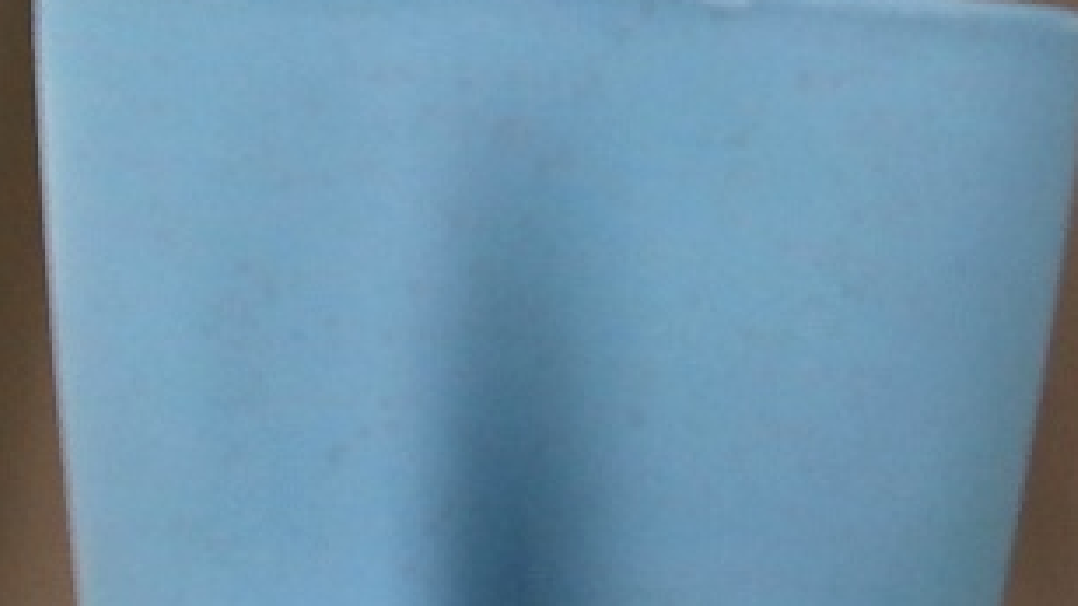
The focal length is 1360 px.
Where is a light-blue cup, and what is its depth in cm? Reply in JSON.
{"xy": [551, 334], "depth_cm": 7.0}
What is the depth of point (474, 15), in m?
0.07
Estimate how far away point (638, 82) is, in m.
0.07
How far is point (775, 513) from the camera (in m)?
0.08
